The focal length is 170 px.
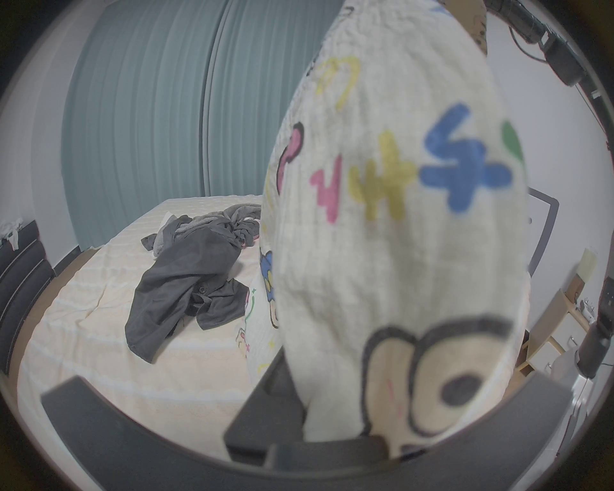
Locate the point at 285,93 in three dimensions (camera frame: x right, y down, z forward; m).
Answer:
(-0.176, -1.286, 1.086)

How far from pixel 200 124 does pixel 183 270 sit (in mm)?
1382

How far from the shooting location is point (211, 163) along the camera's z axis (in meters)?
1.152

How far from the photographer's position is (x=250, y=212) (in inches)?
20.47

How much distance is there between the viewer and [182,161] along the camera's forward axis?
1.051 m

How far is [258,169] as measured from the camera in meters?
1.324

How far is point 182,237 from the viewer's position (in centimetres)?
33.9

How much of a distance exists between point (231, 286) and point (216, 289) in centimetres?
3.1

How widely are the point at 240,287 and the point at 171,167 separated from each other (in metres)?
1.396

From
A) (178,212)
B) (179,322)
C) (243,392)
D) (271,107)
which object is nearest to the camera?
(243,392)

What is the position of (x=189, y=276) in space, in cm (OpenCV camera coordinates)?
(-18.8, 5.0, 23.1)

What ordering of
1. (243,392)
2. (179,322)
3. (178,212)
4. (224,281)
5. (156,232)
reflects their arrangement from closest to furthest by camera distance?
(243,392), (179,322), (224,281), (156,232), (178,212)

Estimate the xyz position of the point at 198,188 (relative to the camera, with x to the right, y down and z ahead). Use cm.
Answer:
(-89.2, -47.3, 119.2)

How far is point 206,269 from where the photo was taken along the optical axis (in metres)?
0.253

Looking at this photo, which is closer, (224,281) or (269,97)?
(224,281)

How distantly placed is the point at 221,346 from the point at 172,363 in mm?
76

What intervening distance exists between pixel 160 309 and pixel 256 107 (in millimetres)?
1517

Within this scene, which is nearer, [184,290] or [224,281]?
[184,290]

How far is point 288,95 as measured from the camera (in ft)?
3.622

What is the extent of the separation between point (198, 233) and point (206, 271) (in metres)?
0.080

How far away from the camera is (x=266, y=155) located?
129.4 centimetres

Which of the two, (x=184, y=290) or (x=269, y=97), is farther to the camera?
(x=269, y=97)

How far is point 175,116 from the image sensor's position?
0.859 meters
